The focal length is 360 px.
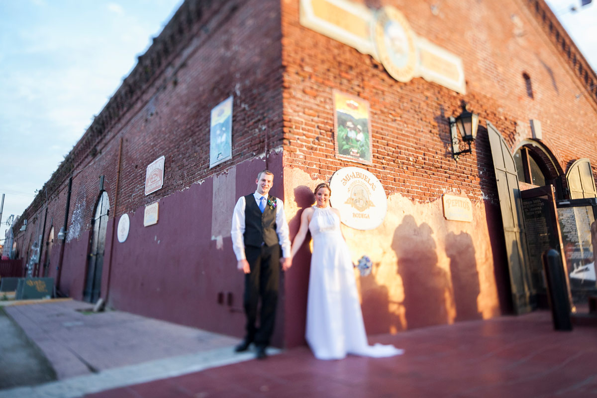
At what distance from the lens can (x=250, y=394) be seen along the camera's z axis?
2.38 meters

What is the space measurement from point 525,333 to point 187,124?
5862 millimetres

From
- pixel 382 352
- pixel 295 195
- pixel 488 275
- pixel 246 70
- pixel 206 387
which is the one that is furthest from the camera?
pixel 488 275

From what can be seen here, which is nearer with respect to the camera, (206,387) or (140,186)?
(206,387)

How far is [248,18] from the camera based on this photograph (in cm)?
510

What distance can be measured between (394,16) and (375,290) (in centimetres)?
454

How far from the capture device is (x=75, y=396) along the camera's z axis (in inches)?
94.8

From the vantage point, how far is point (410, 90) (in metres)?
5.91

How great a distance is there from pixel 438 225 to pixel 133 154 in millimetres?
6794

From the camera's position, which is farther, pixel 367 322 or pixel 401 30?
pixel 401 30

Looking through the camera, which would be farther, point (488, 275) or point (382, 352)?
point (488, 275)

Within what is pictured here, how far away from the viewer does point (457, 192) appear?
6.03m

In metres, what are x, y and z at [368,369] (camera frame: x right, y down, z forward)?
(0.57, 1.39, 2.93)

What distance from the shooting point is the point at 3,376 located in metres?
2.93

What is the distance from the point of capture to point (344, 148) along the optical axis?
4.68 m

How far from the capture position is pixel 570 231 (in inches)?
275

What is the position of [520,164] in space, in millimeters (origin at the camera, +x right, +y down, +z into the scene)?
(4898, -764, 7961)

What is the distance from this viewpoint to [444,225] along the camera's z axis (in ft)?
18.4

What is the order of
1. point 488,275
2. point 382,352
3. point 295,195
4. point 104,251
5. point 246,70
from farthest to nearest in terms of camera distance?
1. point 104,251
2. point 488,275
3. point 246,70
4. point 295,195
5. point 382,352

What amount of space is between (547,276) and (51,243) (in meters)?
17.3

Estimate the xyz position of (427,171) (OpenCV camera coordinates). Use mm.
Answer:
(2026, -425, 5652)

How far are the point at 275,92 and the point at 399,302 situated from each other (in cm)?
309

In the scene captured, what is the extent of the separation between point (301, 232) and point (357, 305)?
970 mm
